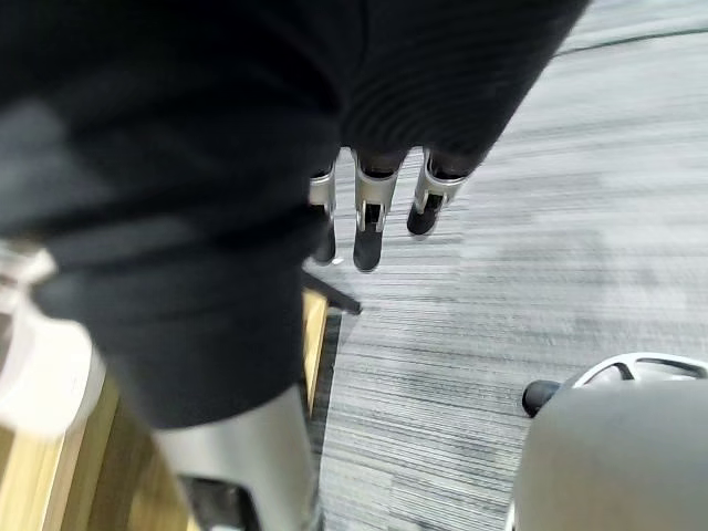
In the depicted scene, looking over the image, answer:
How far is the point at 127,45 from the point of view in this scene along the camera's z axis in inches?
1.28

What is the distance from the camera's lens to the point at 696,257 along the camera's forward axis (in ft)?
1.43

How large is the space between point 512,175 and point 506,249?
0.13m

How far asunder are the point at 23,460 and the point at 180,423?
1.119ft

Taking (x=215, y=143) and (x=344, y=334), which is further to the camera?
(x=344, y=334)

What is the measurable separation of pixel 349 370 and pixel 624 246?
471 millimetres

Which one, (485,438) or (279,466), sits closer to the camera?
(279,466)

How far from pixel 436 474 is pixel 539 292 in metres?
0.32

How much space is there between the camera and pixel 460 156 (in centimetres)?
9.7

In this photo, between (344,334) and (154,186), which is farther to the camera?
(344,334)

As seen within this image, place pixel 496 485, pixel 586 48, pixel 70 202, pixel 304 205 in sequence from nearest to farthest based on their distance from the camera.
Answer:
1. pixel 70 202
2. pixel 304 205
3. pixel 496 485
4. pixel 586 48

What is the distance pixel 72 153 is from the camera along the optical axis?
0.03m

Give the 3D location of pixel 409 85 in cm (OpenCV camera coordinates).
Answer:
(1.2, -3.6, 6.2)

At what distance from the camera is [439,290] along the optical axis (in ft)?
1.89

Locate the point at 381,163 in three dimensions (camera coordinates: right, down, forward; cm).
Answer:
(1.3, -4.0, 11.5)

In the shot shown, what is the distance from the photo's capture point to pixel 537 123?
1.890 feet

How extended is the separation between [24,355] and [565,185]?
0.69m

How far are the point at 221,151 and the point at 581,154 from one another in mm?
657

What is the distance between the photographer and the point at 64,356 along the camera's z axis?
0.753 ft

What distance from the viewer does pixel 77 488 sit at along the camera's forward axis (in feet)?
0.86

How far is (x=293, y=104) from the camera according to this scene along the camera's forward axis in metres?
0.04

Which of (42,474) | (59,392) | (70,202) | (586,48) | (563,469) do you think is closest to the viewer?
(70,202)

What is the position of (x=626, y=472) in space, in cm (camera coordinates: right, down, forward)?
(10.5, 7.2, 12.2)
